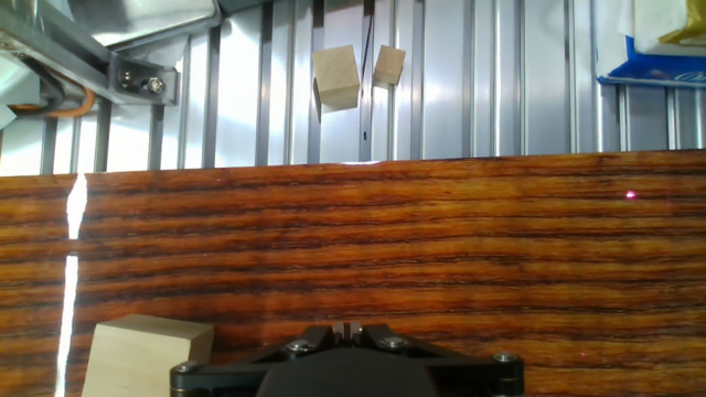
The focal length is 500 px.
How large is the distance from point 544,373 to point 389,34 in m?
0.284

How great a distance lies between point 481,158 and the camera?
38.6cm

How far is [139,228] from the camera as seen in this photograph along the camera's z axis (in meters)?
0.375

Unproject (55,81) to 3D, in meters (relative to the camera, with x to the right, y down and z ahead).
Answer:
(-0.194, -0.073, 0.322)

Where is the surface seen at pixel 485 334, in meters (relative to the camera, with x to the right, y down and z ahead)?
(0.097, 0.105, 0.374)

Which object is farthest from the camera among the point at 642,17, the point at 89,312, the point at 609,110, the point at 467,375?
the point at 609,110

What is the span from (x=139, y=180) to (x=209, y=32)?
5.00 inches

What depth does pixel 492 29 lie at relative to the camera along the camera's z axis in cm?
39.8

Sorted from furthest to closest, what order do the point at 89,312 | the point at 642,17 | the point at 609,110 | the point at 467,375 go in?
the point at 609,110, the point at 89,312, the point at 642,17, the point at 467,375

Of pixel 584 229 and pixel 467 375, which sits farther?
pixel 584 229

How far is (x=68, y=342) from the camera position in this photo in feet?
1.202

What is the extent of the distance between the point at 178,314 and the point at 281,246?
0.090 metres

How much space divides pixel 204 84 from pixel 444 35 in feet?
0.630

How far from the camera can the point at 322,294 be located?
37.4 centimetres

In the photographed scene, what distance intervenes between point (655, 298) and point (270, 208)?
11.80 inches

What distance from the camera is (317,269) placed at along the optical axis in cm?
37.5

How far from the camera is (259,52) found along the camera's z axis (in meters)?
0.392

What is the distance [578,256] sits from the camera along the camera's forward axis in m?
0.381

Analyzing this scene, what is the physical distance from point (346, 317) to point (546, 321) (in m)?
0.150

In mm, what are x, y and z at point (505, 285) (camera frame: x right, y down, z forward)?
(113, 69, 377)

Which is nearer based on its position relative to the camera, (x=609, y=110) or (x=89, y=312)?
(x=89, y=312)

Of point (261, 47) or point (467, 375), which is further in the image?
point (261, 47)

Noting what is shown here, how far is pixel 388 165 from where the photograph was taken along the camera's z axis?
15.12 inches
